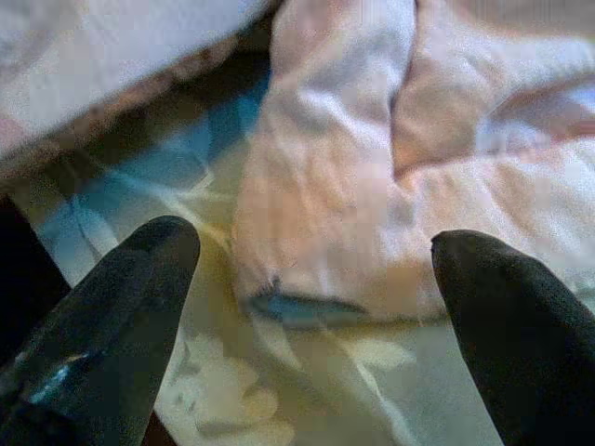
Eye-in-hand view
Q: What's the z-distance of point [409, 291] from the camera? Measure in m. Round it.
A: Approximately 0.11 m.
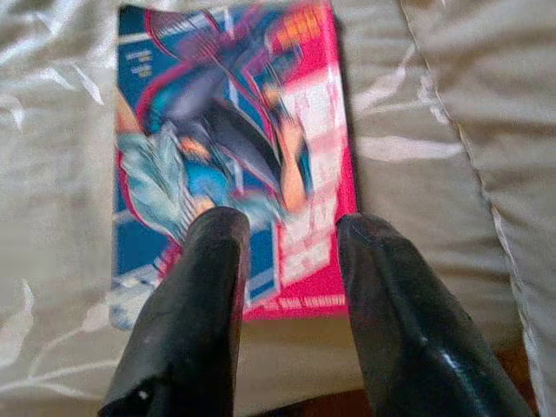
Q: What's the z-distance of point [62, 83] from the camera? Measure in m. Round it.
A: Approximately 0.25 m.
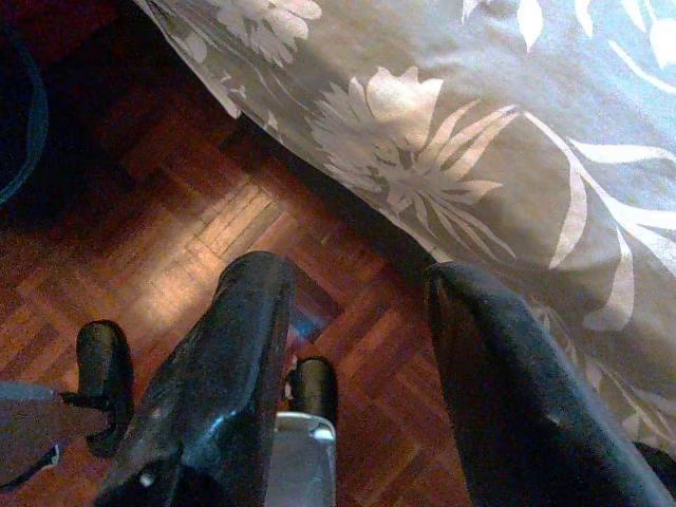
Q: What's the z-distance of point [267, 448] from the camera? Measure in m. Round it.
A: Approximately 0.07 m.
